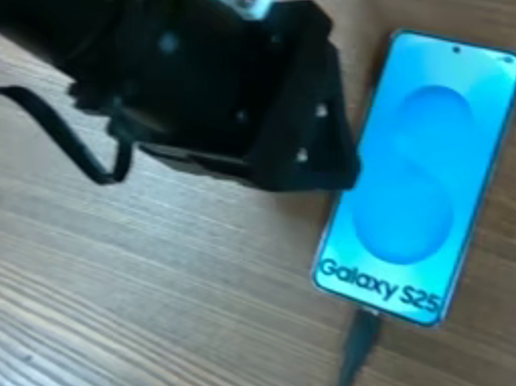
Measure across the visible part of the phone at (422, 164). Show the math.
Real span ≈ 14.6 cm
Endpoints: (373, 308), (465, 42)
Span in the image = √((465 - 373)² + (308 - 42)²) = 281 px
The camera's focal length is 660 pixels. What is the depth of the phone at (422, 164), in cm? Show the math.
Depth = focal length · real span / span in the image = 660 · 14.6 / 281 = 34.3 cm
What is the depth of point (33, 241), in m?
0.423
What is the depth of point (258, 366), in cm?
36.4
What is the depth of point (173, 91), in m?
0.231
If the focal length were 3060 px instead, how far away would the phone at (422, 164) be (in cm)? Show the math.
Depth = focal length · real span / span in the image = 3060 · 14.6 / 281 = 159.0 cm
